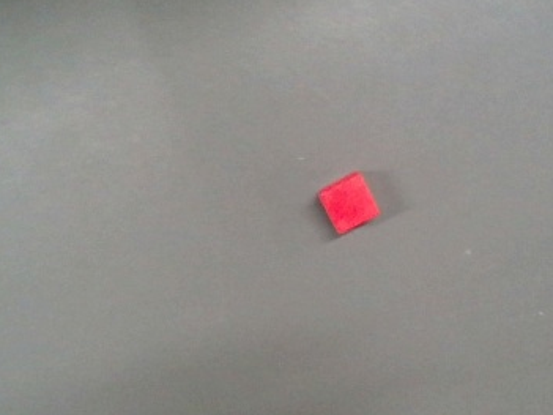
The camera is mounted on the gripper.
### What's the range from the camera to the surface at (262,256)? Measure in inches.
20.5 in

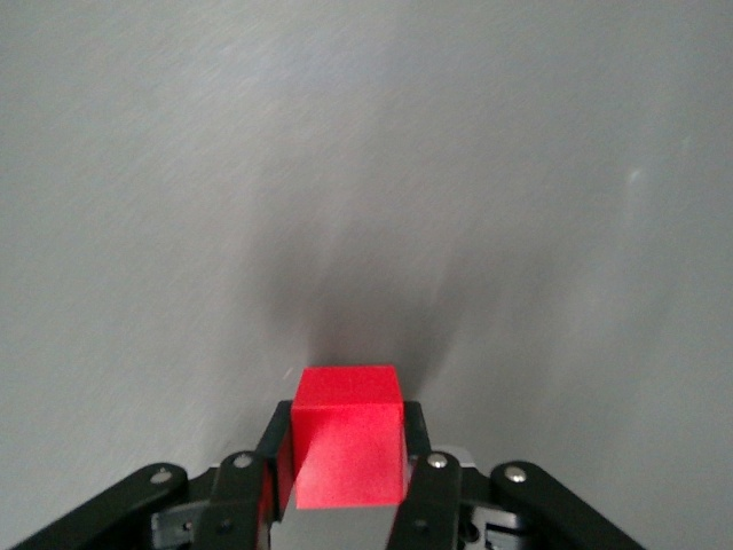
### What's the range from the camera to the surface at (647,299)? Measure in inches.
7.5 in

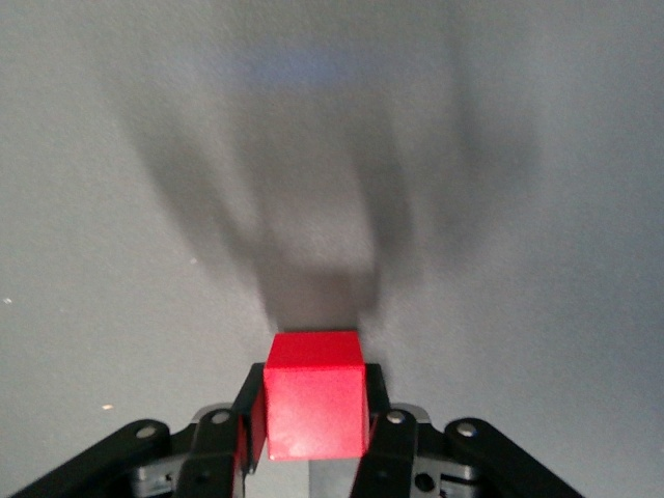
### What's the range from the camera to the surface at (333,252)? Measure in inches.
6.2 in

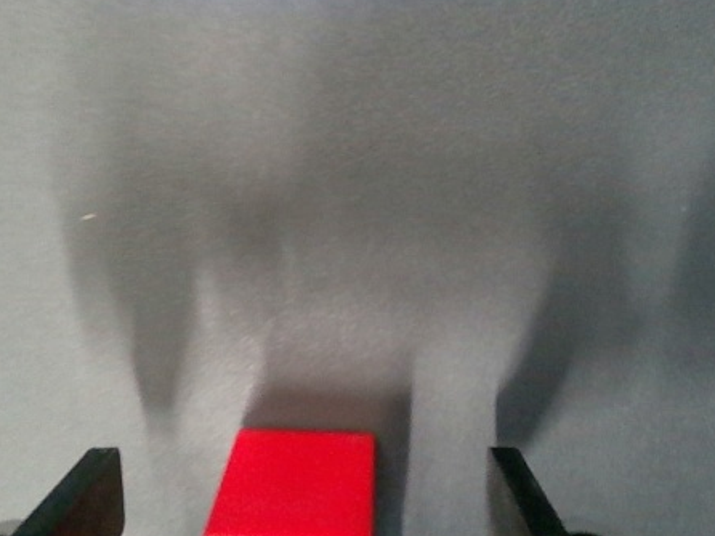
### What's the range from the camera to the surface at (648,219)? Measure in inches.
5.3 in

